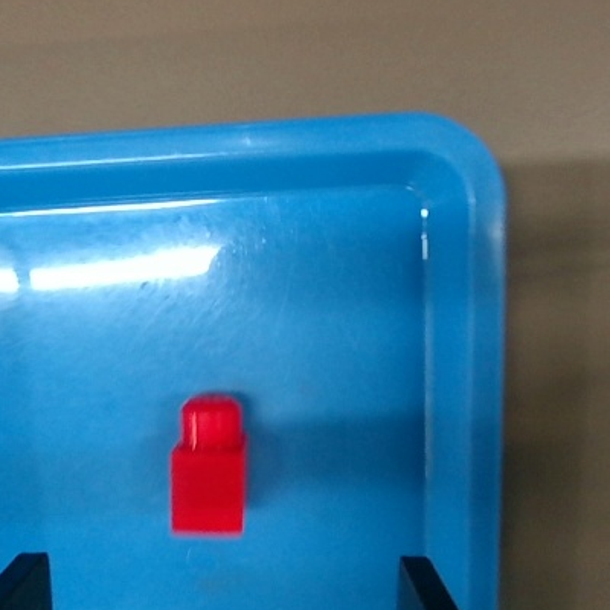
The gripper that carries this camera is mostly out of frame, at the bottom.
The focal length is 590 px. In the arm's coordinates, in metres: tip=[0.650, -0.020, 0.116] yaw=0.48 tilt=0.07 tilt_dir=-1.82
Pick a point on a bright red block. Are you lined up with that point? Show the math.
Bright red block: pixel (209, 468)
Spot straight below the gripper: (245, 489)
Offset right in the image ~ -0.015 m
Offset up in the image ~ 0.009 m
Image right, in the arm's axes = (cos(yaw), sin(yaw)) = (cos(0.48), sin(0.48)) = (0.887, 0.462)
Image up, in the arm's axes = (-sin(yaw), cos(yaw)) = (-0.462, 0.887)
Move = offset right * image right + offset up * image up = -0.015 * (0.887, 0.462) + 0.009 * (-0.462, 0.887) = (-0.017, 0.001) m
New position = tip + move = (0.650, -0.020) + (-0.017, 0.001) = (0.633, -0.019) m
Distance to move = sqrt((-0.017)**2 + 0.001**2) = 0.017 m
Lined up (within 0.02 m)? 0.017 < 0.02, so yes
